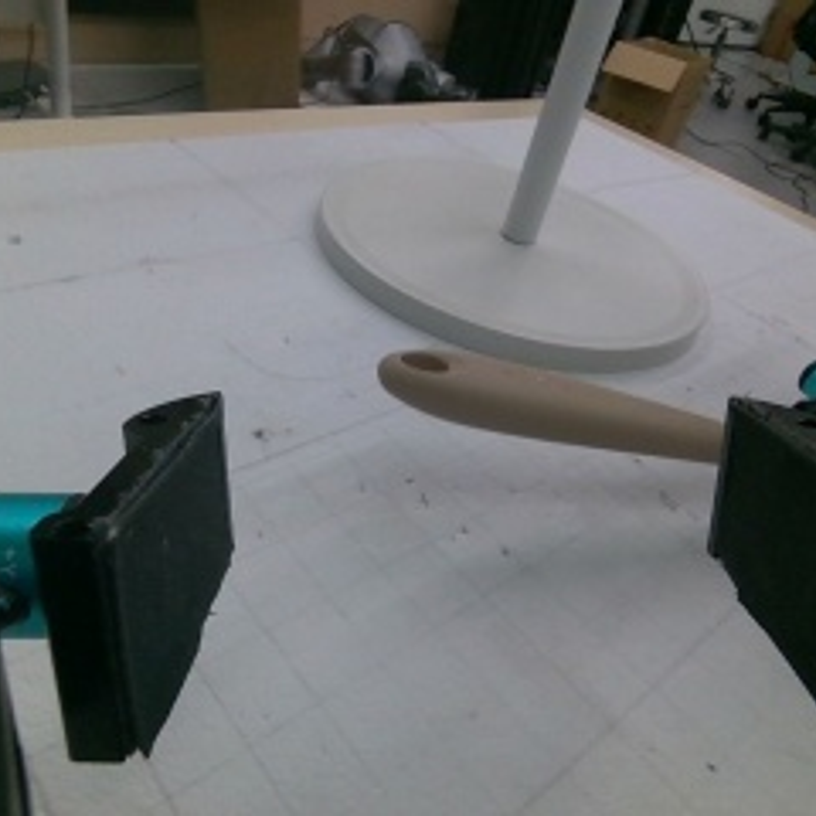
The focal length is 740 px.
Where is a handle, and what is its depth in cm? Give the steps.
Pixel: (549, 406)
Endpoints: (542, 439), (556, 376)
Apparent size = √((556 - 542)² + (439 - 376)²) = 65 px
Actual size ≈ 1.8 cm
Depth = focal length × actual size / apparent size = 740 × 1.8 / 65 = 20.5 cm
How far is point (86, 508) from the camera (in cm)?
7.1
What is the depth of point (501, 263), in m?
0.365
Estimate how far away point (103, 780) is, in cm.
15.5
